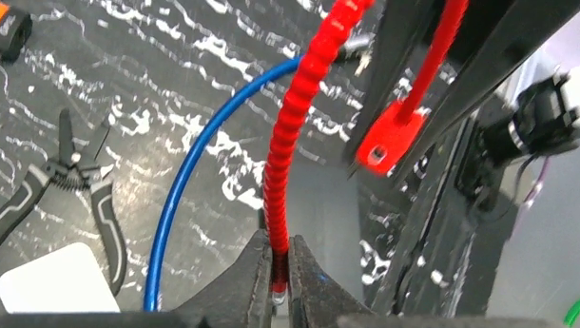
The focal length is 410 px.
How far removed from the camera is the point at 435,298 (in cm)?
49.5

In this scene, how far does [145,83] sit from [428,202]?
37.4 cm

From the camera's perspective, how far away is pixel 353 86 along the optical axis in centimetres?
54.8

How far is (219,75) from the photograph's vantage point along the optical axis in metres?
0.47

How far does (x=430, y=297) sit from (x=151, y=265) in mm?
331

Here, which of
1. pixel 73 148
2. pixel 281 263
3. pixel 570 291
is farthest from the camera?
pixel 570 291

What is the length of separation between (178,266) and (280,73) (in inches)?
10.00

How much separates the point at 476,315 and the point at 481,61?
1.450ft

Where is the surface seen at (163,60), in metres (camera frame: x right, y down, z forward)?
(-0.136, -0.110, 0.447)

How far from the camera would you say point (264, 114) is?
1.567 ft

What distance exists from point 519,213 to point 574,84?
0.21m

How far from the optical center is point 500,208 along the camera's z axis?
585 mm

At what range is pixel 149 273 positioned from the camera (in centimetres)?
36.4

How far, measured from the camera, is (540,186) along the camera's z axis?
640mm

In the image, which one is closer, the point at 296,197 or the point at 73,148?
the point at 73,148

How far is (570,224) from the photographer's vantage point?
0.64 m

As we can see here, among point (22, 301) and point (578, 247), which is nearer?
point (22, 301)

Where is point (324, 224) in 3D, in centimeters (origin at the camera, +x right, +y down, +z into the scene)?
(3.7, 6.5, 43.4)

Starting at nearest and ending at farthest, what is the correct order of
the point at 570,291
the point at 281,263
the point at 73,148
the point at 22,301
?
the point at 281,263 → the point at 22,301 → the point at 73,148 → the point at 570,291

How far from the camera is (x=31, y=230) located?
1.126ft

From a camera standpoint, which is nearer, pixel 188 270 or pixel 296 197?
pixel 188 270

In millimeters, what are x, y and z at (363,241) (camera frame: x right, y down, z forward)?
(86, 90, 477)

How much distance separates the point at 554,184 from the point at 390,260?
1.182 feet
